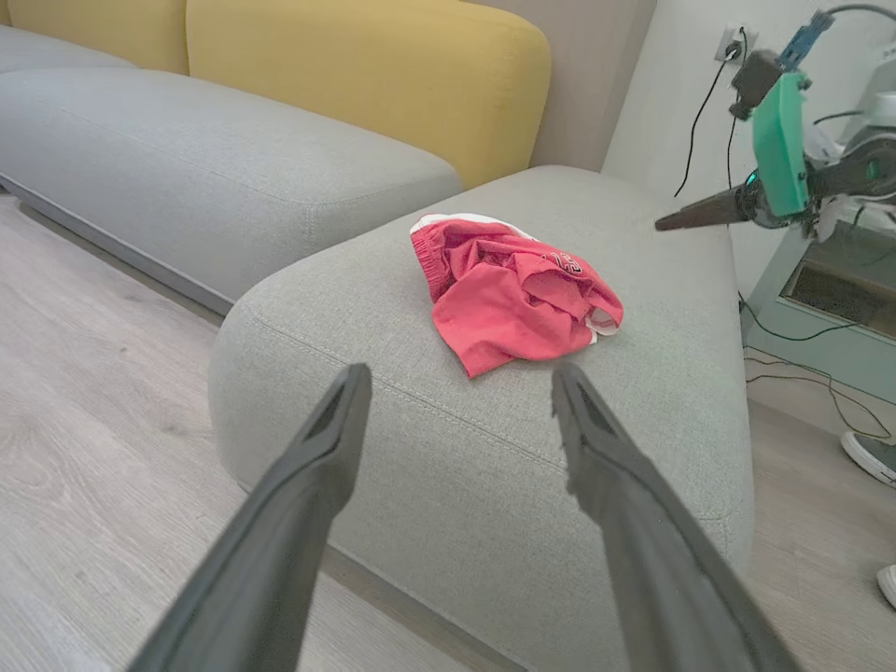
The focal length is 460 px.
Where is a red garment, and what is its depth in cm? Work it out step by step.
Position in the image: (527, 304)
Opposite edges: (434, 302), (584, 260)
Apparent span = √((584 - 434)² + (302 - 260)²) = 156 px
True span ≈ 14.8 cm
Distance = focal length × true span / apparent span = 460 × 14.8 / 156 = 43.6 cm
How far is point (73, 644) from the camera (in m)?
0.457
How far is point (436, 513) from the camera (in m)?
0.395
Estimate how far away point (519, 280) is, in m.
0.417
